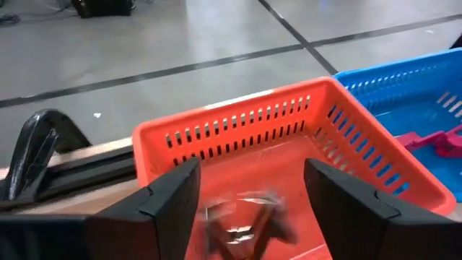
Would turning the camera right reduce the error in centring the red staple remover at column 446, row 141?
Answer: yes
If a crop mistakenly cut the red staple remover at column 446, row 141 out of the photo, which half was removed, left or right?
Answer: right
